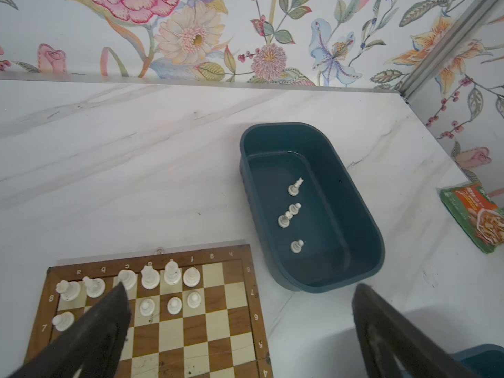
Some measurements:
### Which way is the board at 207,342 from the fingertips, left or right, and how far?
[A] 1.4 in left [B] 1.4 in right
[A]

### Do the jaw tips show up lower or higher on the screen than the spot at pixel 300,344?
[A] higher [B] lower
[A]

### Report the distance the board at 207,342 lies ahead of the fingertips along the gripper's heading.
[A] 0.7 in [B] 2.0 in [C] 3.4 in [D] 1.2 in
[C]

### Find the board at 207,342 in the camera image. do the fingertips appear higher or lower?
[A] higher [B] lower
[A]

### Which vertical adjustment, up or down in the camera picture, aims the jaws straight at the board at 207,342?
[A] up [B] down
[B]

